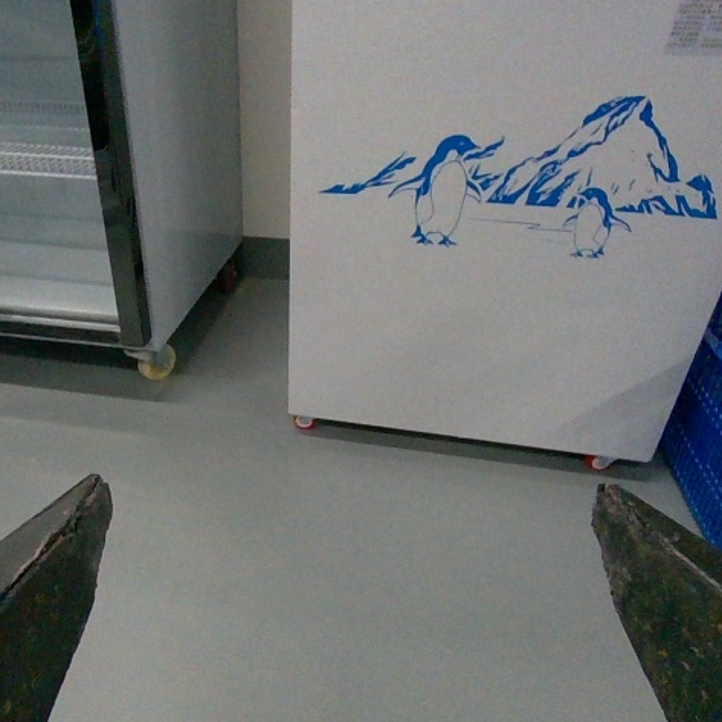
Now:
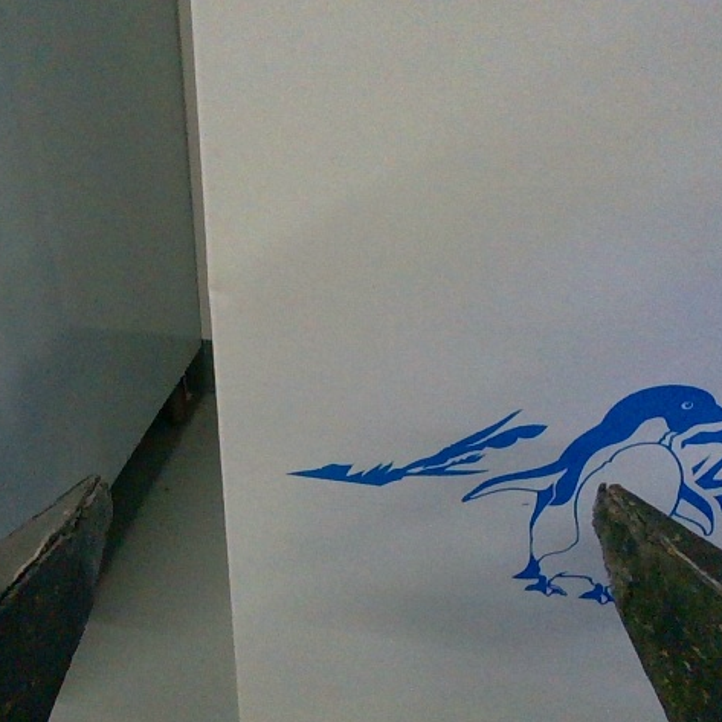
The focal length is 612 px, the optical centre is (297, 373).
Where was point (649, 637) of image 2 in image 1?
on the gripper
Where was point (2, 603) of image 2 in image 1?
on the gripper
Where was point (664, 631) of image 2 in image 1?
on the gripper
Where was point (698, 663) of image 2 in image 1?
on the gripper
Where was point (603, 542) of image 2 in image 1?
on the gripper
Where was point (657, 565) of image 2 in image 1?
on the gripper
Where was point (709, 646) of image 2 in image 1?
on the gripper
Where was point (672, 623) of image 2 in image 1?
on the gripper
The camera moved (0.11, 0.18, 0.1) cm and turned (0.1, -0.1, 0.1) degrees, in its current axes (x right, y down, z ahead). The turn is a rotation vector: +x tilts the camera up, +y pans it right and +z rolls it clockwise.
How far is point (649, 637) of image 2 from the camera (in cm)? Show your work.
Match in image 1: it moves with the camera, so can't triangulate
Estimated depth ≈ 8.7 cm
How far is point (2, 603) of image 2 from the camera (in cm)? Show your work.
Match in image 1: it moves with the camera, so can't triangulate
Estimated depth ≈ 6.9 cm
